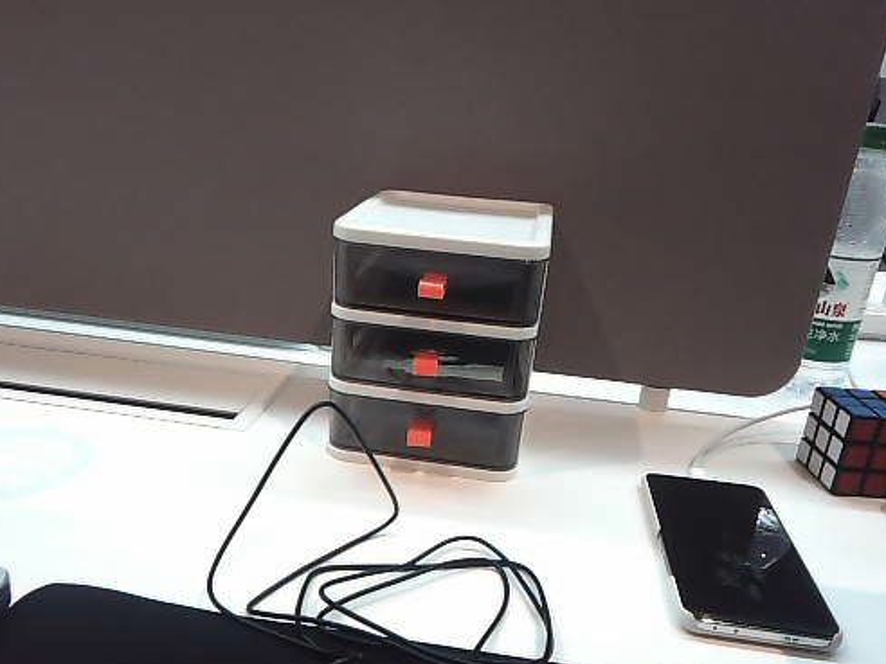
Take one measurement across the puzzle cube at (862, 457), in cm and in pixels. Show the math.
Actual size ≈ 7.0 cm
Edge pixels: (860, 495), (868, 391)
Apparent size = √((868 - 860)² + (495 - 391)²) = 104 px
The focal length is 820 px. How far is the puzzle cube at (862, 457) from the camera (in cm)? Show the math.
Distance = focal length × actual size / apparent size = 820 × 7.0 / 104 = 55.2 cm
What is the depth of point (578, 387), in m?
0.71
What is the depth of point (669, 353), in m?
0.65
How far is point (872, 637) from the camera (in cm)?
40.8
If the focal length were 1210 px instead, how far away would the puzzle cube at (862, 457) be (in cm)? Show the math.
Distance = focal length × actual size / apparent size = 1210 × 7.0 / 104 = 81.4 cm
